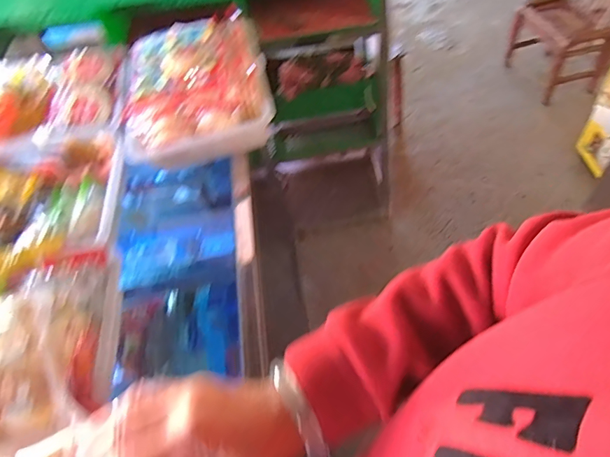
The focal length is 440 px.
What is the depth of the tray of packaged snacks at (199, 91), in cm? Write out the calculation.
Edge pixels: (200, 20), (200, 163)
True size: about 26.2 cm
Size in the image = 163 - 20 = 143 px
Distance = focal length * true size / size in the image = 440 * 26.2 / 143 = 80.6 cm
